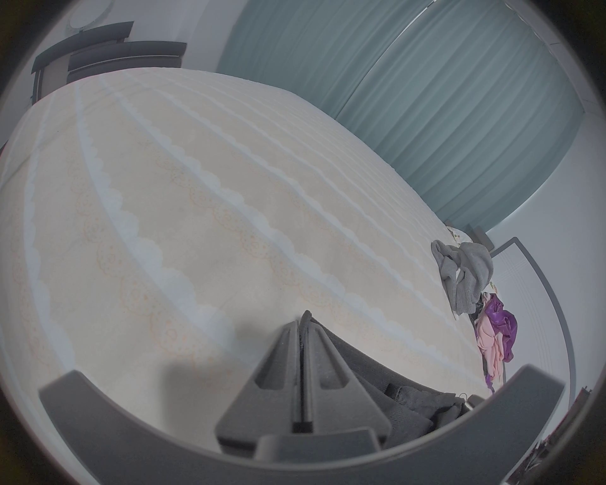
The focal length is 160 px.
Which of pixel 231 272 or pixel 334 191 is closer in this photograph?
pixel 231 272

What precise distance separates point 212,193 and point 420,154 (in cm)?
149.3

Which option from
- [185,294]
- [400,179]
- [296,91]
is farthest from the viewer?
[296,91]

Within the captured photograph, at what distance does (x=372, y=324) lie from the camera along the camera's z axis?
12.7cm

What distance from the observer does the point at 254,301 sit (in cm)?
9.3

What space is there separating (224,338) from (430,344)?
233mm

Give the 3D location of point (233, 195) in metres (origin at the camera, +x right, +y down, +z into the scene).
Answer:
(-0.058, -0.039, 0.129)

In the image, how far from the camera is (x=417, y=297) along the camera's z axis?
7.54 inches

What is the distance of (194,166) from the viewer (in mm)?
124

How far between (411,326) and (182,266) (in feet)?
0.728

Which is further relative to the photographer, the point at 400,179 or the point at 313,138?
the point at 400,179

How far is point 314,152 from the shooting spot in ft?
0.934

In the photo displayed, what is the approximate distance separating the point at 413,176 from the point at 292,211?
1.440 m

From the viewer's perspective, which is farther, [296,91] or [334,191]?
[296,91]

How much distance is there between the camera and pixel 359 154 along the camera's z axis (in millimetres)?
530

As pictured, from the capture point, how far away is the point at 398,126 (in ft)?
3.217

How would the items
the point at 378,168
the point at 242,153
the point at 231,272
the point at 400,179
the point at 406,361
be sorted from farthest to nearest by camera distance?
the point at 400,179, the point at 378,168, the point at 242,153, the point at 406,361, the point at 231,272

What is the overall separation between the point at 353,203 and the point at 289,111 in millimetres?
394

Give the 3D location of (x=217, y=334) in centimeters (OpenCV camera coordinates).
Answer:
(-4.4, 4.8, 7.3)

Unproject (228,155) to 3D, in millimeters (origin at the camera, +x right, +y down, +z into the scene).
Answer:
(-80, -95, 157)

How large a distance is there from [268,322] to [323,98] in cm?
160.9

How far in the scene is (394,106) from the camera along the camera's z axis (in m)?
0.905

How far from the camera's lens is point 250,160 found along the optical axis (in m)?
0.169
